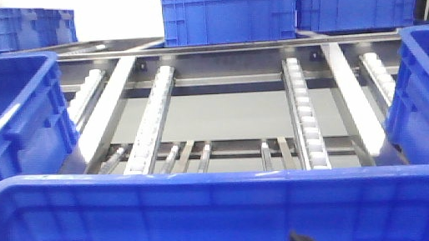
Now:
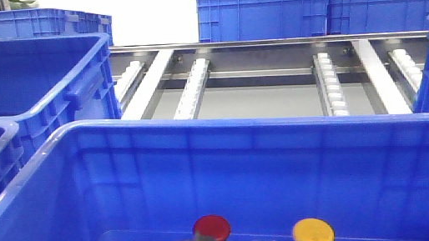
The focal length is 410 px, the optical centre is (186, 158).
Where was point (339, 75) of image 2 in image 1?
[308, 81]
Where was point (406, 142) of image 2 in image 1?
[378, 196]
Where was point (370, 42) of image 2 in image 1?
[341, 46]
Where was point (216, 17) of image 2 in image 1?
[182, 15]
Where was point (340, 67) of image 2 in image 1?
[310, 72]
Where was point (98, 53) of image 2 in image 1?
[46, 77]
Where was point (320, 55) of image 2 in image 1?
[289, 60]
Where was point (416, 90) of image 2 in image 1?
[387, 102]
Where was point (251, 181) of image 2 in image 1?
[213, 236]
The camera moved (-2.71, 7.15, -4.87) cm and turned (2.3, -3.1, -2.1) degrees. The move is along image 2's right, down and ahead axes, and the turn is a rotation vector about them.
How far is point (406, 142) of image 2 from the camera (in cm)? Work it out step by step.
Same point in image 1: (378, 196)
Lens distortion: small
Without the rotation = (378, 196) rotated by (-2.3, 3.1, 2.1) degrees = (405, 222)
Parallax in y = 222 - 142 = 80 px
Pixels from centre = 222 - 158 = 64 px
Depth = (focal length * move down - pixels from centre * move ahead) / parallax = (410 * 7.15 - 64 * (-4.87)) / 80 = (2931.5 - (-311.68)) / 80 = 3243.18 / 80 = 40.5 cm
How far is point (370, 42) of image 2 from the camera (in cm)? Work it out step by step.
Same point in image 1: (341, 46)
Lens distortion: small
Without the rotation = (341, 46) rotated by (-2.3, 3.1, 2.1) degrees = (369, 67)
Parallax in y = 67 - 42 = 25 px
Pixels from centre = 67 - 158 = -91 px
Depth = (focal length * move down - pixels from centre * move ahead) / parallax = (410 * 7.15 - (-91) * (-4.87)) / 25 = (2931.5 - 443.17) / 25 = 2488.33 / 25 = 99.5 cm
